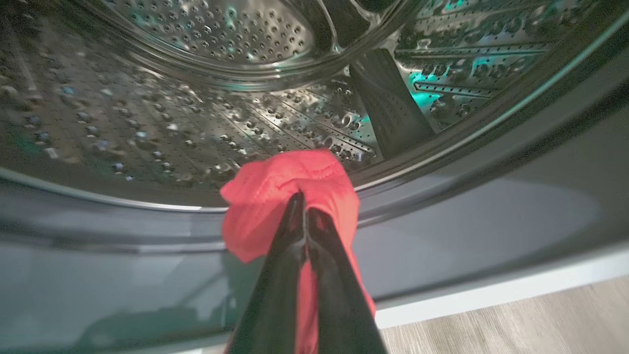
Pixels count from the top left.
depth gap the spot at pixel <270, 60> vs the spot at pixel <564, 191> (cm)	28.7
the spot at pixel <443, 183> vs the spot at pixel <513, 125> nearer	spot at pixel <513, 125>
range to the spot at pixel <93, 234> (cm)	13.7
the spot at pixel <435, 215> depth (from camera) (cm)	15.6
distance camera to the spot at pixel <167, 268> (cm)	15.3
